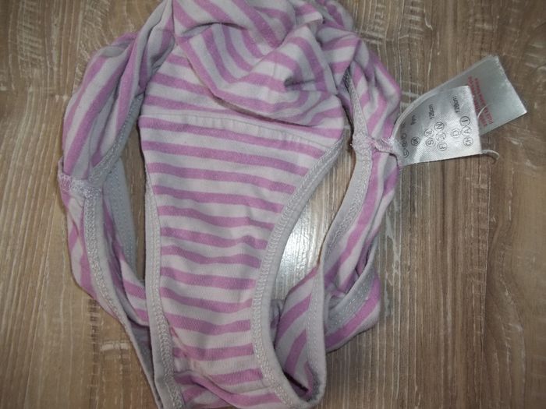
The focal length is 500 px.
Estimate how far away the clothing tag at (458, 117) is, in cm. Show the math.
Endpoints: (399, 164), (517, 93)
Physical size ≈ 7.3 cm
Size in pixels = sqrt((517 - 399)^2 + (164 - 93)^2) = 138 px
Distance from the camera = focal length * physical size / size in pixels = 500 * 7.3 / 138 = 26.4 cm
